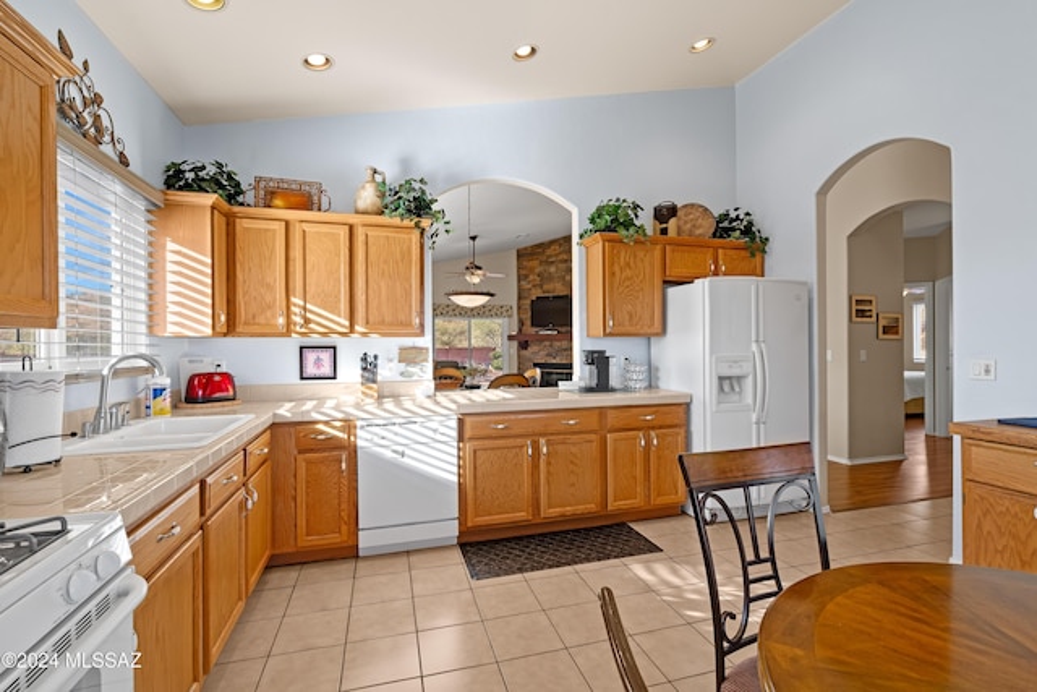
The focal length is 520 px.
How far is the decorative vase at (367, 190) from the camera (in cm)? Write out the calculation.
Edge pixels: (371, 166), (368, 214)
Actual span: about 33.3 cm
Span in pixels = sqrt((371 - 368)^2 + (214 - 166)^2) = 48 px
Distance = focal length * actual span / span in pixels = 520 * 33.3 / 48 = 360.8 cm
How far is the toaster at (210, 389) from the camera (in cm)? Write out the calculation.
Edge pixels: (184, 389), (236, 386)
Actual span: about 32.3 cm
Span in pixels = sqrt((236 - 184)^2 + (389 - 386)^2) = 52 px
Distance = focal length * actual span / span in pixels = 520 * 32.3 / 52 = 323.0 cm
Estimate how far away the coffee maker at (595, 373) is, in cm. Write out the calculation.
Edge pixels: (597, 349), (597, 391)
Actual span: about 31.9 cm
Span in pixels = 391 - 349 = 42 px
Distance = focal length * actual span / span in pixels = 520 * 31.9 / 42 = 395.0 cm
